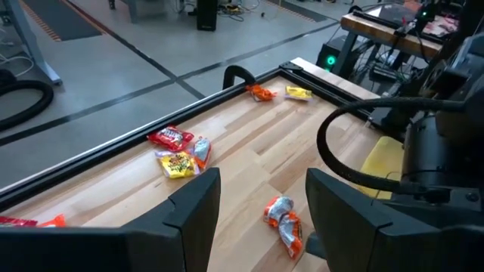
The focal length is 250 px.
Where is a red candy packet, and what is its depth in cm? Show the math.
Location: (174, 139)
Edges: (165, 148), (174, 127)
Apparent span = √((174 − 165)² + (148 − 127)²) = 23 px
True span ≈ 4.8 cm
Depth = focal length × true span ÷ apparent span = 250 × 4.8 ÷ 23 = 52.2 cm
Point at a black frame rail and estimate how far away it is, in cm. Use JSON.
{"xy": [27, 188], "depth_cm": 37.7}
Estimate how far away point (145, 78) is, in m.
2.31
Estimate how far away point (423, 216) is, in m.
0.15
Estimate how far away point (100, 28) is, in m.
3.00
